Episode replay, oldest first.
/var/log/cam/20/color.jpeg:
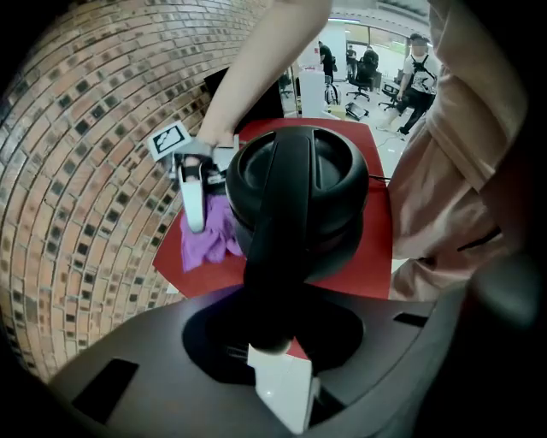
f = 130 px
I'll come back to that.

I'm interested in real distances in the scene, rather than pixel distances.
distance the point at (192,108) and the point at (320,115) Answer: 150.5 centimetres
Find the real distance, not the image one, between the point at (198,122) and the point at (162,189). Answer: 41.5 centimetres
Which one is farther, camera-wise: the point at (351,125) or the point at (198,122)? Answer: The point at (198,122)
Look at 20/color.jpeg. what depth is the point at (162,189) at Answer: 50.1 centimetres
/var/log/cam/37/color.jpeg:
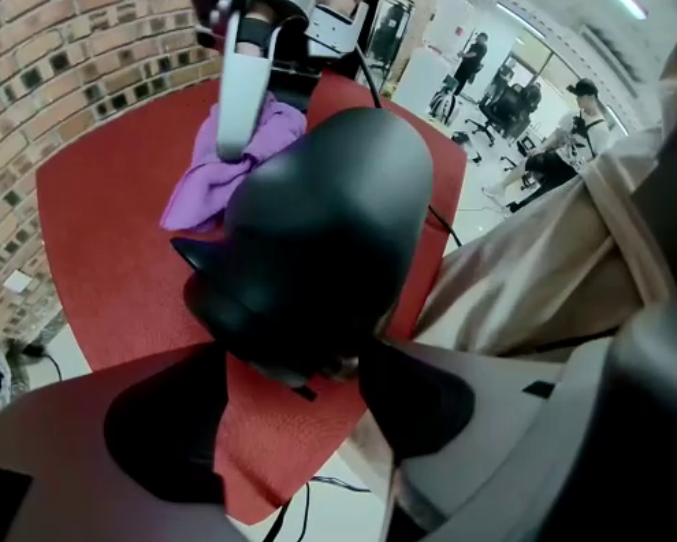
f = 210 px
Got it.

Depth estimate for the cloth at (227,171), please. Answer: 12.3 centimetres
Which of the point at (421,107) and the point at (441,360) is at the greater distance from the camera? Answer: The point at (421,107)
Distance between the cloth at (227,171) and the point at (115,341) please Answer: 18.7 centimetres
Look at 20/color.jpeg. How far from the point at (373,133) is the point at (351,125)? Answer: 206.8 centimetres
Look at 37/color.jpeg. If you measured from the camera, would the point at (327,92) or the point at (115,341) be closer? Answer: The point at (115,341)
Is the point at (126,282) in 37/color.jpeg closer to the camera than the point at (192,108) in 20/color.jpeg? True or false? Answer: True
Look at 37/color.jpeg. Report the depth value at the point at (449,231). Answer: 32.6 centimetres
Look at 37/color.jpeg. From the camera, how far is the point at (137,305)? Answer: 13.9 centimetres
